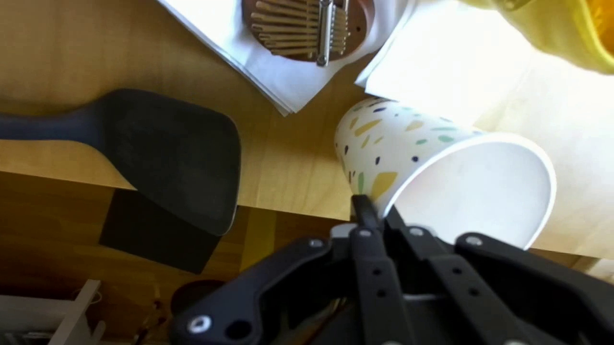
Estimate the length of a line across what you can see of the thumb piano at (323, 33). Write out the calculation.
Physical span ~ 6.3 cm
Endpoints: (251, 33), (365, 33)
Apparent span = 365 - 251 = 114 px
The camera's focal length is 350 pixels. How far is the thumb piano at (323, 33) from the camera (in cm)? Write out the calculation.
Distance = focal length * physical span / apparent span = 350 * 6.3 / 114 = 19.3 cm
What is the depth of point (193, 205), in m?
0.242
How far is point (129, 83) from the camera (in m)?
0.230
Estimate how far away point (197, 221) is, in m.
0.248
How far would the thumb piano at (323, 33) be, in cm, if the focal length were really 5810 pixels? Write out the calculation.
Distance = focal length * physical span / apparent span = 5810 * 6.3 / 114 = 321.1 cm
